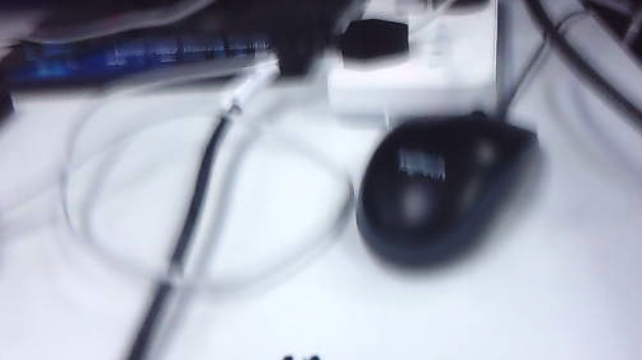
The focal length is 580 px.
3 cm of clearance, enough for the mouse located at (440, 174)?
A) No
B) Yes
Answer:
A
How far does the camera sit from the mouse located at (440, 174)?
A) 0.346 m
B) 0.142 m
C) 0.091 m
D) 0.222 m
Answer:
D
